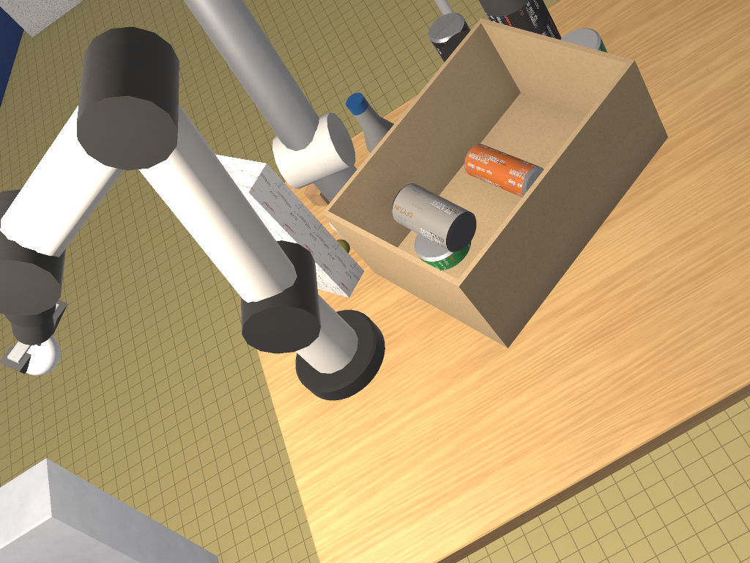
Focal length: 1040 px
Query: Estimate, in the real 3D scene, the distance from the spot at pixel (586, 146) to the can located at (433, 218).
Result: About 0.25 m.
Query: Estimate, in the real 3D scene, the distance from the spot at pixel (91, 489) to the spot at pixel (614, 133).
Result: About 1.41 m.
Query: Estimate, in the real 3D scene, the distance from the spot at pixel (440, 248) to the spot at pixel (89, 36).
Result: About 3.27 m.
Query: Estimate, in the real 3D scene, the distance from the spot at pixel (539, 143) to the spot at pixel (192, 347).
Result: About 1.68 m.
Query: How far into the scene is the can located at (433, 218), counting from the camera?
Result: It's 1.54 m away.
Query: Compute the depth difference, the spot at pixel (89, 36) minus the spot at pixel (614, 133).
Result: by 2.97 m
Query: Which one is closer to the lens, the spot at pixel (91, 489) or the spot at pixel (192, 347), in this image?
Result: The spot at pixel (91, 489) is the nearer one.
